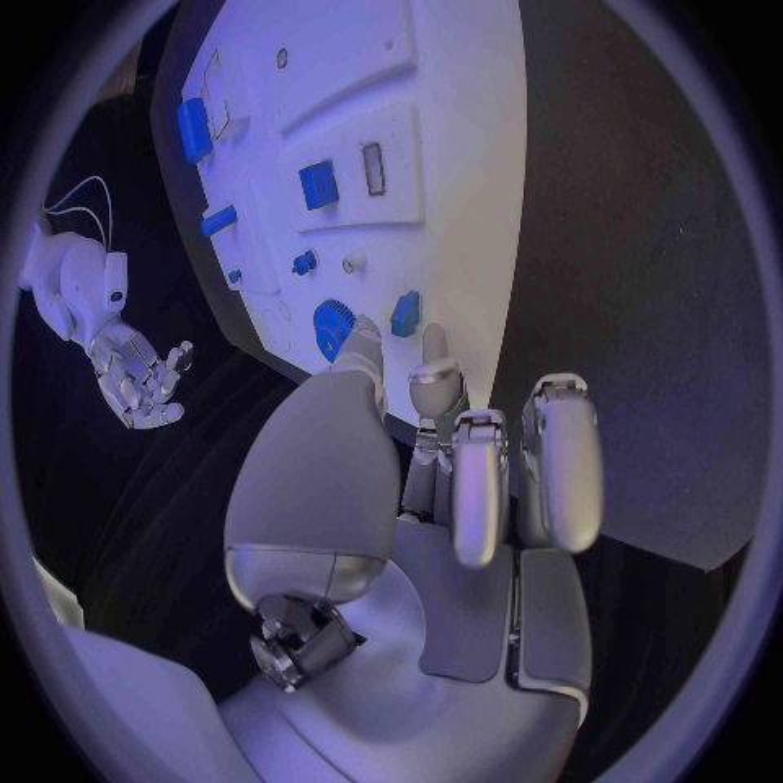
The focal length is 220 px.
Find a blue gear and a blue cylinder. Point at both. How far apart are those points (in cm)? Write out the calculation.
Blue gear: pixel (333, 322), depth ≈ 20.0 cm
Blue cylinder: pixel (212, 224), depth ≈ 15.9 cm
Gap across the image ≈ 15.6 cm
Depth gap = 20.0 − 15.9 = 4.1 cm
Straight-line distance = √(gap across the image² + depth gap²) = √(15.6² + 4.1²) = 16.1 cm
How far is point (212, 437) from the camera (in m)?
0.676
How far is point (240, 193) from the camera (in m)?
0.160
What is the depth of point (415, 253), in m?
0.132
